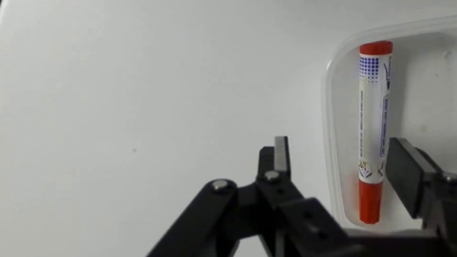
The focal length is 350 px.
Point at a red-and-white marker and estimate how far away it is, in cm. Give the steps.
Position in the image: (374, 122)
Edge pixels: (374, 224), (376, 42)
Span in pixels = sqrt((376 - 374)^2 + (224 - 42)^2) = 182 px
Real span ≈ 13.0 cm
Depth = focal length * real span / span in pixels = 350 * 13.0 / 182 = 25.0 cm
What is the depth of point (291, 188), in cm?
12.0
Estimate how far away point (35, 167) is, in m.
0.245
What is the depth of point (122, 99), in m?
0.232
